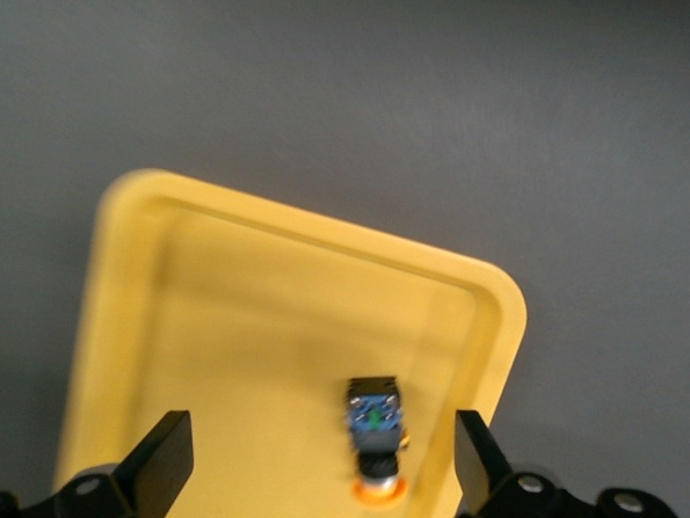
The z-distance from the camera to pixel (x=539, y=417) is thirty centimetres.
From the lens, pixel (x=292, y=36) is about twenty-eight centimetres away.
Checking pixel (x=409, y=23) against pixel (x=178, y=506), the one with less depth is pixel (x=409, y=23).
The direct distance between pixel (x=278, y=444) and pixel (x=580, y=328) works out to twenty-two centimetres.
